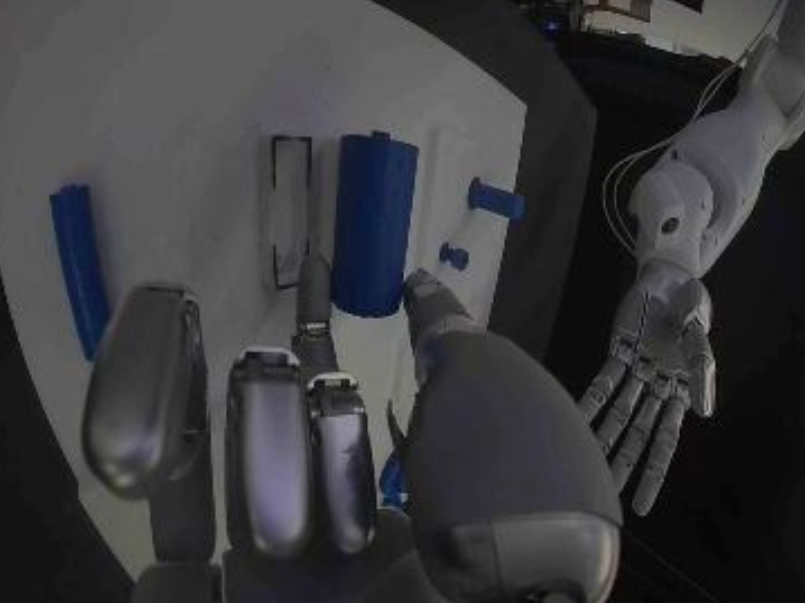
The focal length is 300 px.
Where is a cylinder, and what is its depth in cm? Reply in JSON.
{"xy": [375, 214], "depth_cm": 11.7}
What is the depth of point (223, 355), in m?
0.134
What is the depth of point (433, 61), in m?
0.163
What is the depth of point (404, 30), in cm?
14.1
